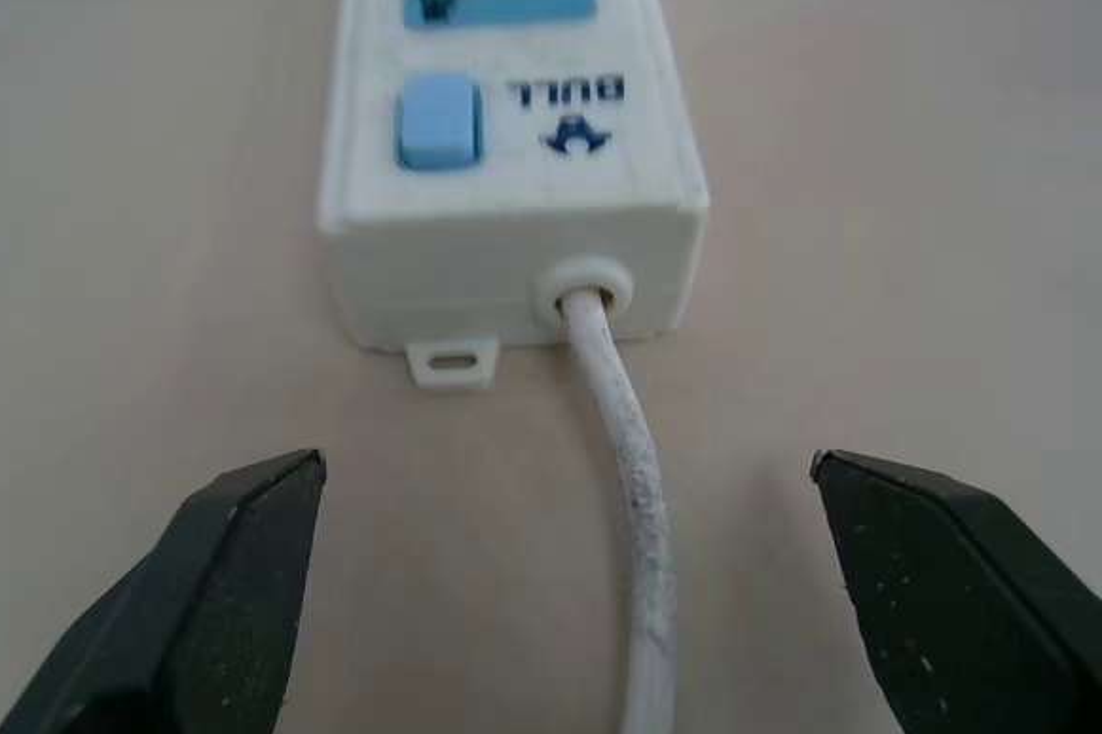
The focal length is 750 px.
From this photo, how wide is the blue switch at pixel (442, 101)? 1.2 centimetres
